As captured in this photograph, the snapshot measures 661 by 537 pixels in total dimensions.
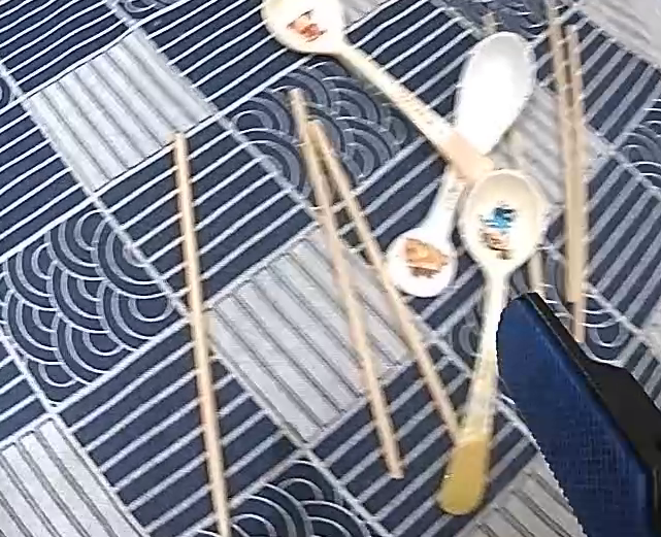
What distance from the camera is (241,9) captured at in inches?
12.91

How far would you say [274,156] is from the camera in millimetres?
300

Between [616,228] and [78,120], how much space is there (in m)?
0.280

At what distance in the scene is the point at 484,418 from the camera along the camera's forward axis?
10.13 inches

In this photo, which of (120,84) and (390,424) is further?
(120,84)

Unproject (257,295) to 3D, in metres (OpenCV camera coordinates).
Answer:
(-0.031, 0.012, 0.277)

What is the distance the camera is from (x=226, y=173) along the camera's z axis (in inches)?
11.61

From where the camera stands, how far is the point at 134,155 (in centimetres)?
29.2

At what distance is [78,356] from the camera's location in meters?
0.259

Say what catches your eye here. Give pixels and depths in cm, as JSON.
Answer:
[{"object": "blue patterned tablecloth", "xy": [55, 92], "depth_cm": 29.9}]

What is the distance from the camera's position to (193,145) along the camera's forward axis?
298mm

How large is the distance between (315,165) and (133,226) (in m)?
0.089

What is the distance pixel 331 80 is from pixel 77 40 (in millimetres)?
141

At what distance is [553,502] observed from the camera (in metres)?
0.258

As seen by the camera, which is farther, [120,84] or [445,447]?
[120,84]

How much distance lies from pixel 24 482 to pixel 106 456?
3.9 cm

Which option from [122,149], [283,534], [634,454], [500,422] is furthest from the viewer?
[122,149]

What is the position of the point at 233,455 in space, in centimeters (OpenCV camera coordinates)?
(-3.7, 7.8, 25.4)
